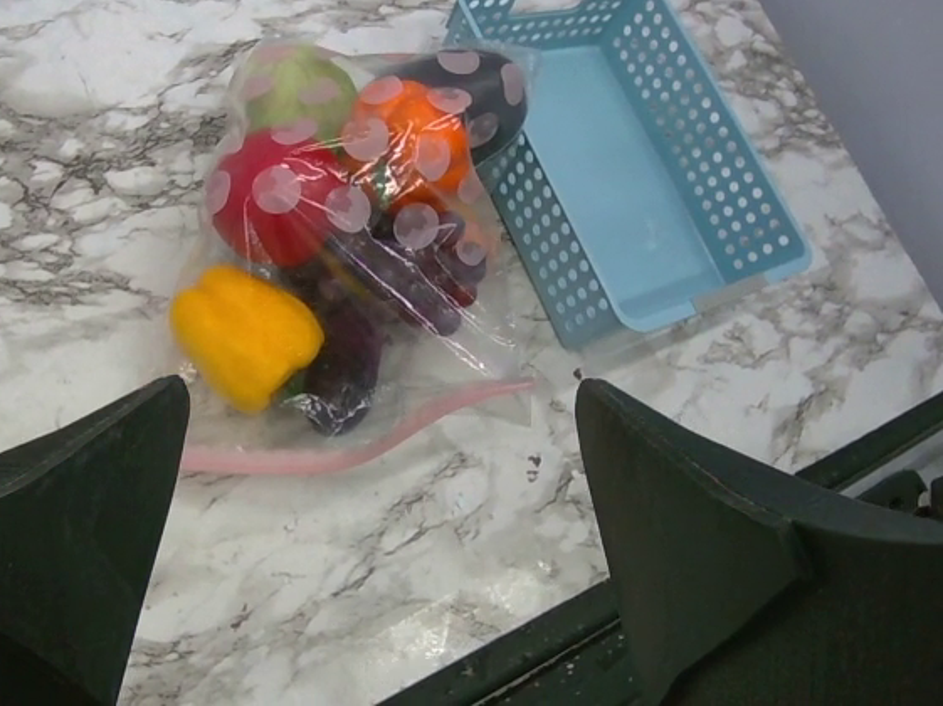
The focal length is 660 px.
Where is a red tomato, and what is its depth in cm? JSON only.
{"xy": [271, 202], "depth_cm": 34.6}
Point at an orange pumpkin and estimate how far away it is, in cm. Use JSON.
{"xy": [414, 152], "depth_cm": 36.3}
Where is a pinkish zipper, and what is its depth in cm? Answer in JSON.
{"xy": [348, 459], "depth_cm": 37.0}
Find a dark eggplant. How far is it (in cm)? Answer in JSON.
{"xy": [476, 81], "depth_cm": 39.3}
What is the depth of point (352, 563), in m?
0.411
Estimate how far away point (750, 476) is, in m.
0.088
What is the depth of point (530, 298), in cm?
52.0
